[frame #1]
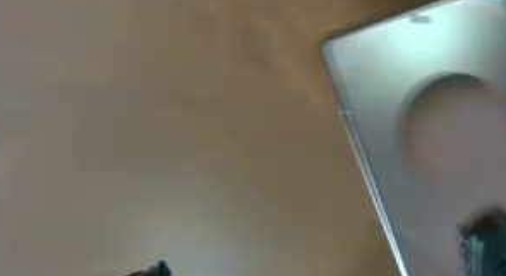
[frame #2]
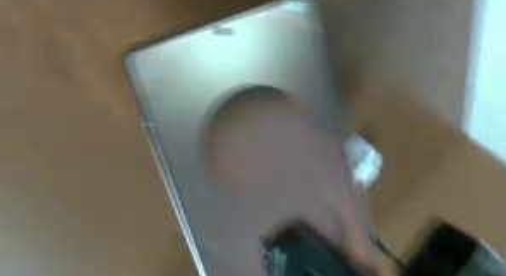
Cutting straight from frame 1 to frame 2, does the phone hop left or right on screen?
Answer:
left
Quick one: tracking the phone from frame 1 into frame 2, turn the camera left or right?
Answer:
left
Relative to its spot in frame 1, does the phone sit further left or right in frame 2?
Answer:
left
